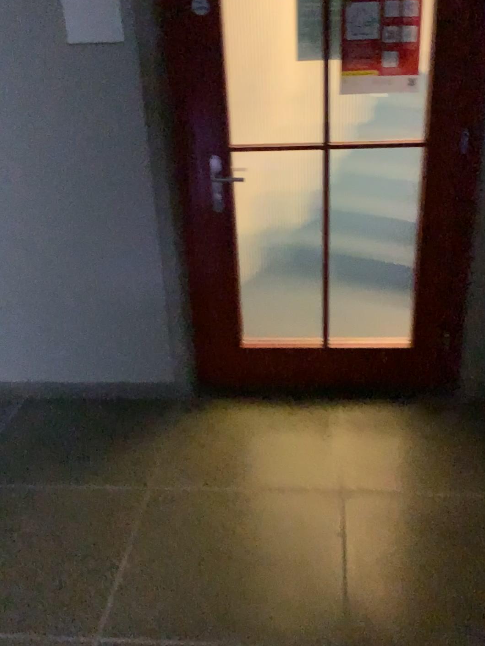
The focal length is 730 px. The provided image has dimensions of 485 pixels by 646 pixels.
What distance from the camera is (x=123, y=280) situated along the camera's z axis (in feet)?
10.3

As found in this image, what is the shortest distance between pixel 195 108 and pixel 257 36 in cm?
126

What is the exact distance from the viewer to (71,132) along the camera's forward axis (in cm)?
285

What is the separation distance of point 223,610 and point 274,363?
1289mm

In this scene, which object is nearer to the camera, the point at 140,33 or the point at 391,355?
the point at 140,33

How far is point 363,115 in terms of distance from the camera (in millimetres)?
2793

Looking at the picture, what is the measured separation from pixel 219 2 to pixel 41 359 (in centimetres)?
172

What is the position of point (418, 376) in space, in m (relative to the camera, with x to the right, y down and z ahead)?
(0.79, 0.24, 3.25)

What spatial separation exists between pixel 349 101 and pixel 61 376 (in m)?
1.75

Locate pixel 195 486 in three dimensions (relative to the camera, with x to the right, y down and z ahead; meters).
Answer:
(-0.18, 0.61, 2.75)

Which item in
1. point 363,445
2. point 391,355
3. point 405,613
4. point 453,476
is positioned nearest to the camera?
point 405,613

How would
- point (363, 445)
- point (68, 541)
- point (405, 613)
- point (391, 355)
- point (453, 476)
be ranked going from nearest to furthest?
point (405, 613), point (68, 541), point (453, 476), point (363, 445), point (391, 355)

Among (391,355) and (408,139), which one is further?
(391,355)

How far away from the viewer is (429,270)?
3022 mm

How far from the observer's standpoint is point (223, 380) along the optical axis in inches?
131

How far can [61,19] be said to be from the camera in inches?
105

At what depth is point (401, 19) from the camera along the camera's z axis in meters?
2.60

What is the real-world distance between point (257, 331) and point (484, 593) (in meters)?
1.85

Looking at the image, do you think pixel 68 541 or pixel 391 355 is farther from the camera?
pixel 391 355

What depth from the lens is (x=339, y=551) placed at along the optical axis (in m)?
2.40

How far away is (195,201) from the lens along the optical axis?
300 centimetres

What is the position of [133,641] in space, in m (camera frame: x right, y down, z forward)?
(-0.32, 0.92, 2.14)

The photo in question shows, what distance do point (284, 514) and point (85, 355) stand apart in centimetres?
125
